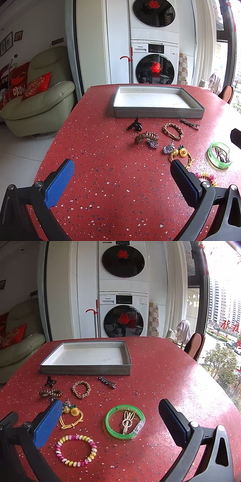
Query: Find the depth of the cream rabbit-ear clip near [126, 421]. Give it in cm. Leave out the unit.
Result: 20
Query: Tell me how far it is between the cream rabbit-ear clip near [126, 421] and the surface at [34, 351]. Give it in cm. Leave out the unit.
Result: 108
Query: Which is the more distant of the surface at [96, 384] and the surface at [34, 318]?
Result: surface at [34, 318]
